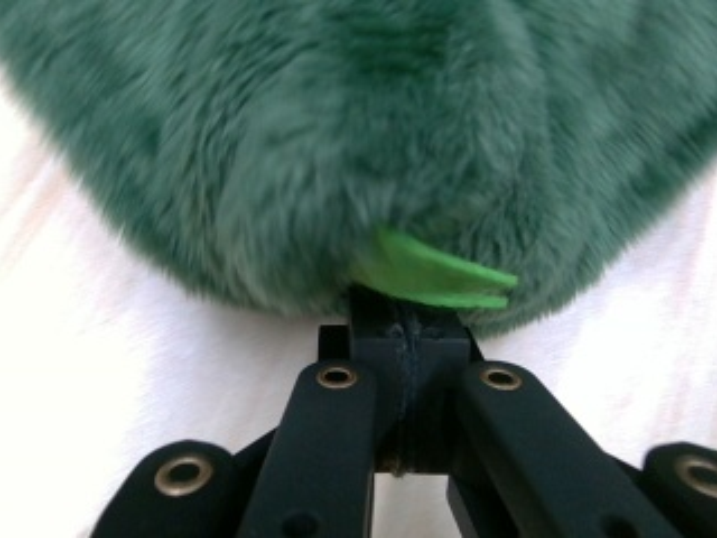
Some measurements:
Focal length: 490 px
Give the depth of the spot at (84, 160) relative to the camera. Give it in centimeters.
8.0 cm.
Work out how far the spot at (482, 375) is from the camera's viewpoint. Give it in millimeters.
73 mm.
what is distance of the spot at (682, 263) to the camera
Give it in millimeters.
129 mm.
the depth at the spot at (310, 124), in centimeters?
8.4 cm.
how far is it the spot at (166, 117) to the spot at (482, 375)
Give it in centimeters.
6.3 cm.
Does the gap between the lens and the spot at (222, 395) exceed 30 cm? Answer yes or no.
No.
